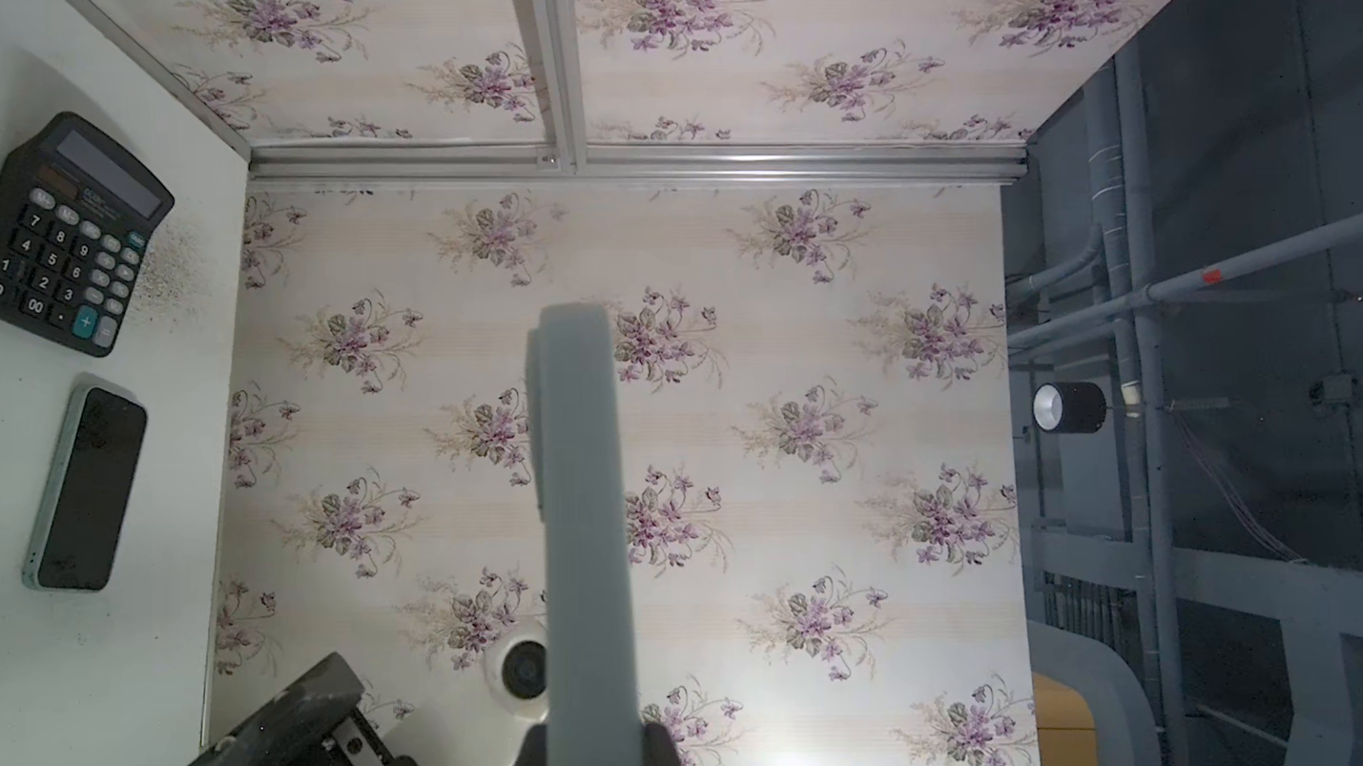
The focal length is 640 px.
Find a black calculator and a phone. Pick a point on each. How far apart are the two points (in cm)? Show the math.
Black calculator: pixel (79, 210), depth ≈ 48.5 cm
Phone: pixel (105, 421), depth ≈ 53.1 cm
Difference in the image plane ≈ 15.2 cm
Depth difference = 53.1 − 48.5 = 4.6 cm
Total distance = √(difference in the image plane² + depth difference²) = √(15.2² + 4.6²) = 15.9 cm
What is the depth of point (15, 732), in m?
0.46
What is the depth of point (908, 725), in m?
0.76
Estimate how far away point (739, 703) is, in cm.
76.6
